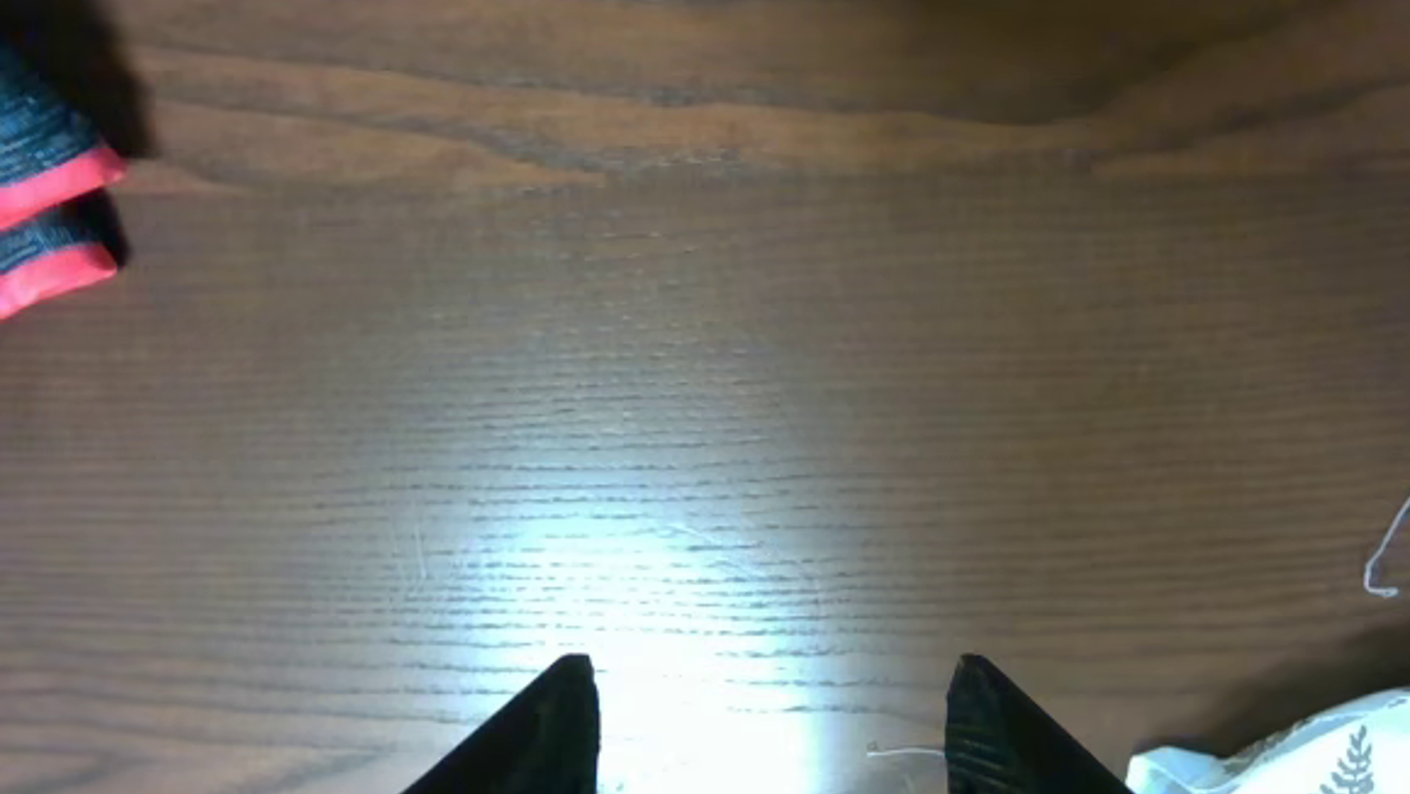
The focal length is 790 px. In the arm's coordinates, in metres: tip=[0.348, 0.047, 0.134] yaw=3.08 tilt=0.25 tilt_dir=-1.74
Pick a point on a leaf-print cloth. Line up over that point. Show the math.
Leaf-print cloth: at (1403, 783)
Going straight down, the gripper lands at: (761, 456)
Gap right in the image ≈ 0.199 m
Gap up in the image ≈ -0.099 m
Image right, in the arm's axes = (cos(yaw), sin(yaw)) = (cos(3.08), sin(3.08)) = (-0.998, 0.062)
Image up, in the arm's axes = (-sin(yaw), cos(yaw)) = (-0.062, -0.998)
Move = gap right · image right + gap up · image up = 0.199 · (-0.998, 0.062) + (-0.099) · (-0.062, -0.998) = (-0.192, 0.111) m
New position = tip + move = (0.348, 0.047) + (-0.192, 0.111) = (0.156, 0.158) m
Distance to move = √((-0.192)² + 0.111²) = 0.222 m
Lined up before the move (within 0.02 m)? 0.222 ≥ 0.02, so no
